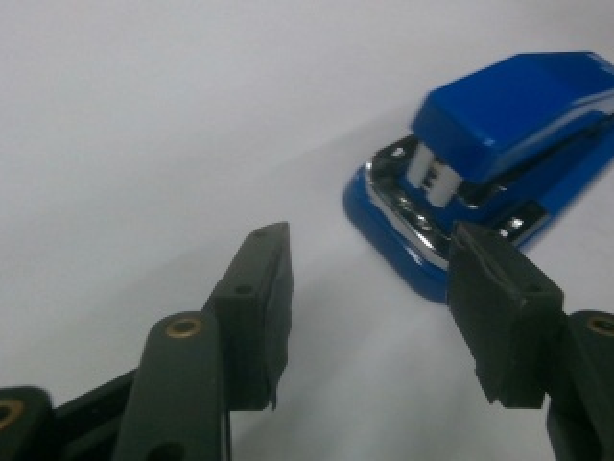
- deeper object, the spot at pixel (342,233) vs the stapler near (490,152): the spot at pixel (342,233)
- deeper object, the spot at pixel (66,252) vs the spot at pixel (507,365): the spot at pixel (66,252)
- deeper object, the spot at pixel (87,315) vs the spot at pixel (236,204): the spot at pixel (236,204)
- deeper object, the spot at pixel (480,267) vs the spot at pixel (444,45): the spot at pixel (444,45)
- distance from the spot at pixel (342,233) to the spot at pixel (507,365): 7.8 cm
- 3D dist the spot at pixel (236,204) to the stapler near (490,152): 8.2 cm
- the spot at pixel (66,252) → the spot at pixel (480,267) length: 11.5 cm
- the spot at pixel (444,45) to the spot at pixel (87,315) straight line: 20.1 cm
